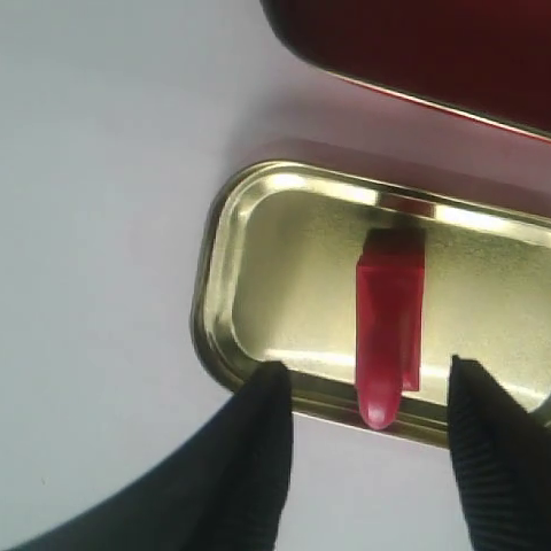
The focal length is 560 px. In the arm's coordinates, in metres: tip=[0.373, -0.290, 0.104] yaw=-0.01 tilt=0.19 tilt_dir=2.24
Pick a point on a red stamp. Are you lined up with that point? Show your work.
Red stamp: pixel (392, 303)
Where the gripper would land: (385, 328)
Offset right in the image ≈ 0.002 m
Offset up in the image ≈ 0.006 m
Image right, in the arm's axes = (cos(yaw), sin(yaw)) = (cos(-0.01), sin(-0.01)) = (1.000, -0.010)
Image up, in the arm's axes = (-sin(yaw), cos(yaw)) = (0.010, 1.000)
Move = offset right · image right + offset up · image up = 0.002 · (1.000, -0.010) + 0.006 · (0.010, 1.000) = (0.002, 0.006) m
Goal = tip + move = (0.373, -0.290) + (0.002, 0.006) = (0.375, -0.284) m
Length of the move = √(0.002² + 0.006²) = 0.006 m
Lined up (within 0.02 m)? 0.006 < 0.02, so yes
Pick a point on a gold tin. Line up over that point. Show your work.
Gold tin: pixel (211, 290)
Where the gripper would land: (385, 328)
Offset right in the image ≈ -0.061 m
Offset up in the image ≈ 0.001 m
Image right, in the arm's axes = (cos(yaw), sin(yaw)) = (cos(-0.01), sin(-0.01)) = (1.000, -0.010)
Image up, in the arm's axes = (-sin(yaw), cos(yaw)) = (0.010, 1.000)
Move = offset right · image right + offset up · image up = -0.061 · (1.000, -0.010) + 0.001 · (0.010, 1.000) = (-0.061, 0.002) m
Goal = tip + move = (0.373, -0.290) + (-0.061, 0.002) = (0.312, -0.288) m
Length of the move = √((-0.061)² + 0.002²) = 0.061 m
Lined up already (within 0.02 m)? 0.061 ≥ 0.02, so no
